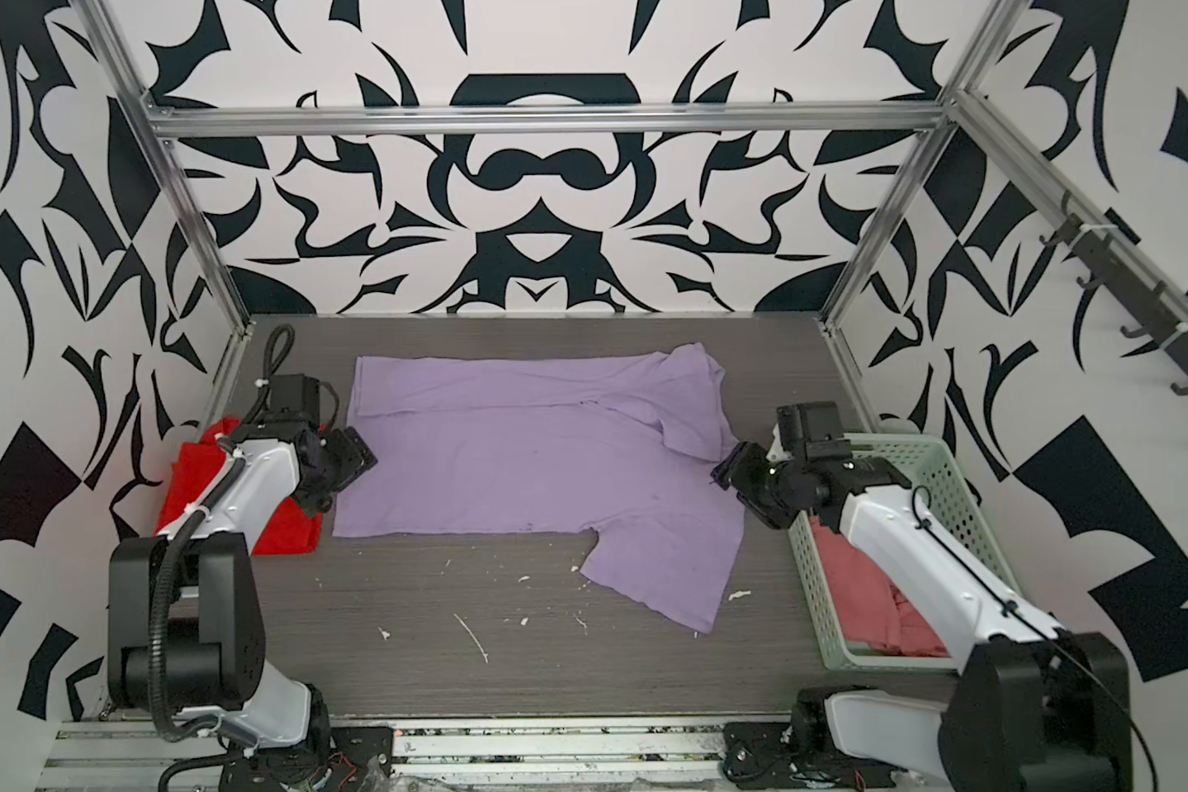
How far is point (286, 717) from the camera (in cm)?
61.8
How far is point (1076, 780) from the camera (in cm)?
44.4
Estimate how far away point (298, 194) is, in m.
1.085
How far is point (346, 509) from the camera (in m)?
0.974
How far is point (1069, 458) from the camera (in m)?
0.765
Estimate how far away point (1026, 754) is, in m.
0.410
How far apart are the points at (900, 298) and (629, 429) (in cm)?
51.5
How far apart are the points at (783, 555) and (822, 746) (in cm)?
29.9
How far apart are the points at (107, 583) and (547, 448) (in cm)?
68.3
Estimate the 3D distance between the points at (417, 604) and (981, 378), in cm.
86.0
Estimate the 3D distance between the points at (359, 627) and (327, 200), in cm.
69.7
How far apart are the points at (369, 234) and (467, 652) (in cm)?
72.7
